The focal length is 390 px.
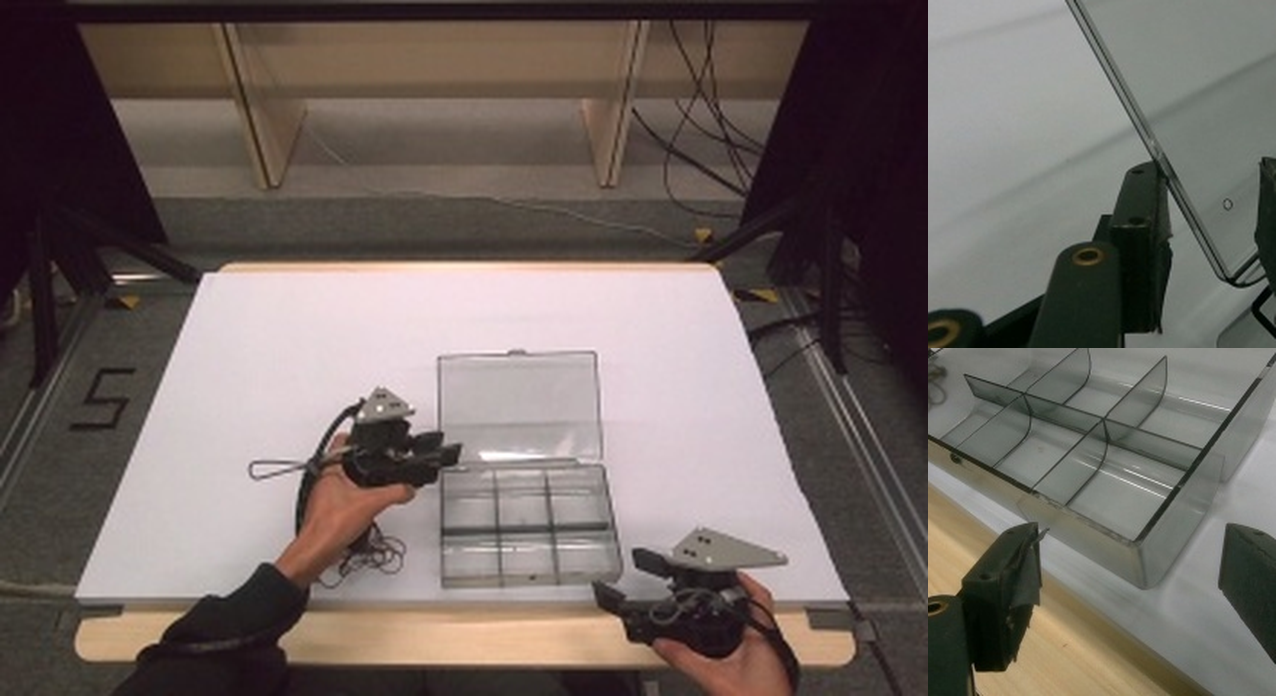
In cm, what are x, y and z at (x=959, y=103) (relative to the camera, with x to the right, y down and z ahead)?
(-6.1, -3.1, 18.8)

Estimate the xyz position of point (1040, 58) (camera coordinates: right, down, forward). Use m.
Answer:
(-0.031, -0.061, 0.214)

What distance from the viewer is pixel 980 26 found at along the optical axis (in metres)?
0.226

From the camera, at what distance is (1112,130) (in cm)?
18.6

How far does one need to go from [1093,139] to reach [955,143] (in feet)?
0.182

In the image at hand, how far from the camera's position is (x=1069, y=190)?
16.4 centimetres

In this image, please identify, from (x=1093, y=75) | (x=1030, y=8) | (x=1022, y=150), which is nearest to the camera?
(x=1022, y=150)

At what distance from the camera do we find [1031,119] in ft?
0.609

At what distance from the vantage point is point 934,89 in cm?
19.2

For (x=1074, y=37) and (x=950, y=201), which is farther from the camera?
(x=1074, y=37)

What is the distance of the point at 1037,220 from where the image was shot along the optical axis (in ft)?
0.509

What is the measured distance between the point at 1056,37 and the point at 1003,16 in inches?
1.28

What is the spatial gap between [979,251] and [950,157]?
0.044m

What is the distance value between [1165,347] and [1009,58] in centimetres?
15.7

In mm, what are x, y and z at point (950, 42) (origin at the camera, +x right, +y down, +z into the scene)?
(-75, -67, 214)

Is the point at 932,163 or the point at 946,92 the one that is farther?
the point at 946,92

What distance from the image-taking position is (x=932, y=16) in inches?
8.91

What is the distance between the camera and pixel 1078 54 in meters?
0.219

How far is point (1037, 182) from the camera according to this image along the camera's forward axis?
16.5 cm

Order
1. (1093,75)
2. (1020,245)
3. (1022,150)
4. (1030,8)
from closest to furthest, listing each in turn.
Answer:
(1020,245) → (1022,150) → (1093,75) → (1030,8)

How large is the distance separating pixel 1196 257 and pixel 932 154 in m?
0.112

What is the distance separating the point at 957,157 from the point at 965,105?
3.0 cm
